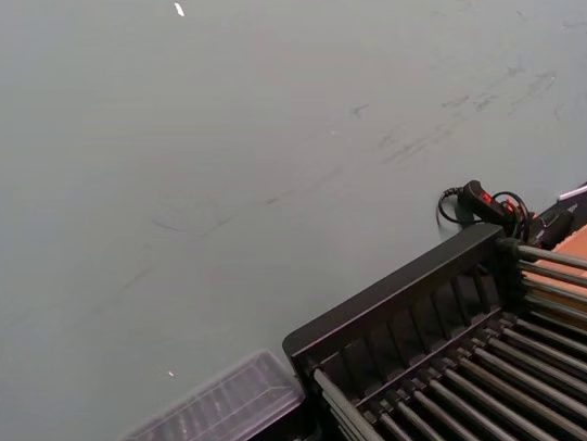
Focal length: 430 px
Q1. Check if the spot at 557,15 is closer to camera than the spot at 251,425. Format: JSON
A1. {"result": false}

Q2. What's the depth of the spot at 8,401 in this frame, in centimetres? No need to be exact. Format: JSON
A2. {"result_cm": 38}

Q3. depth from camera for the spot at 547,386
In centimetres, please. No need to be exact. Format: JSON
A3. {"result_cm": 32}

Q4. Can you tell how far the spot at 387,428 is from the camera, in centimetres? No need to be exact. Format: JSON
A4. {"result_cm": 35}

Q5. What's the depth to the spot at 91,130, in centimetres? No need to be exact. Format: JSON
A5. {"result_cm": 35}

